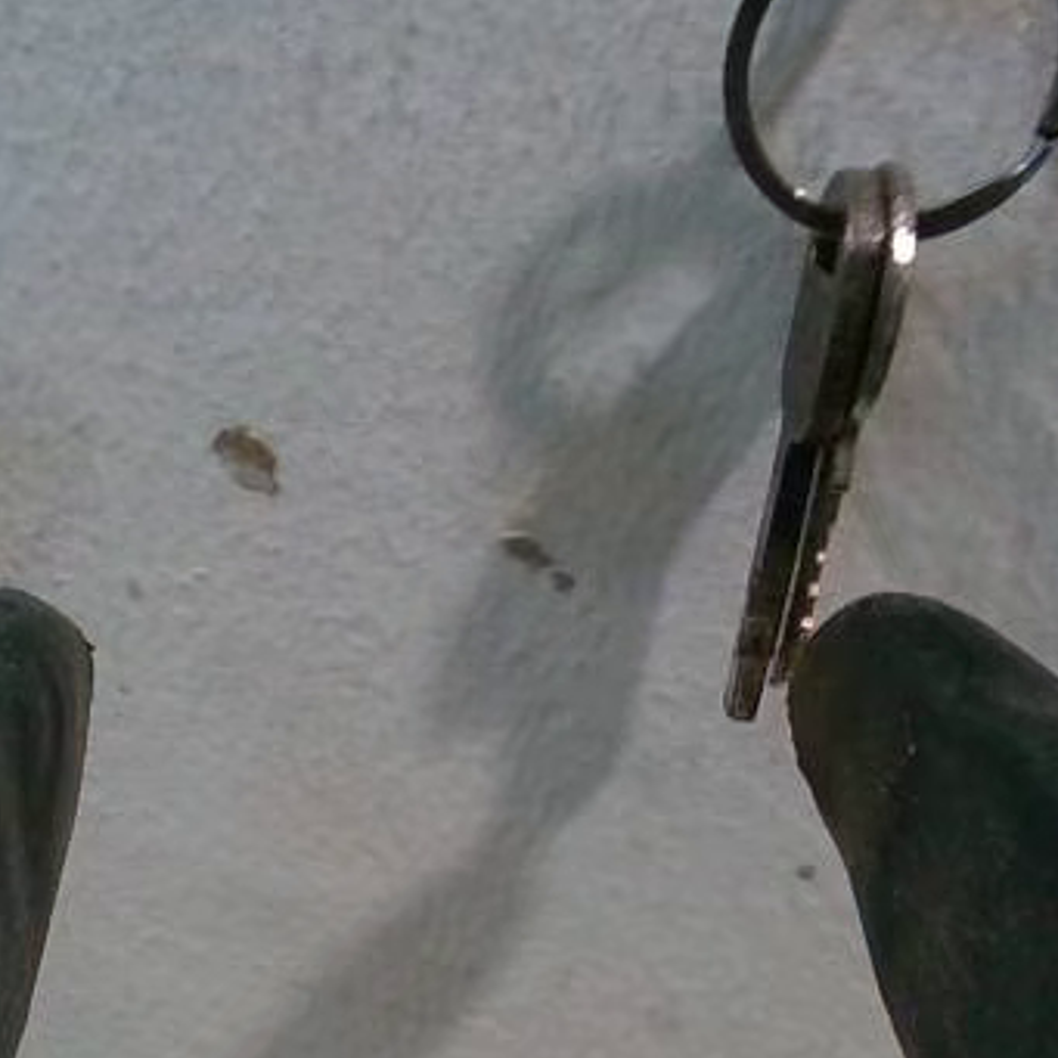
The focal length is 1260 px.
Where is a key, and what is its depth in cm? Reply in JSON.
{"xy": [851, 283], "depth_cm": 9.7}
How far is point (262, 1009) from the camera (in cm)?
18.0
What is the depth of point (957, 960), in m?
0.076
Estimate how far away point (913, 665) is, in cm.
9.2
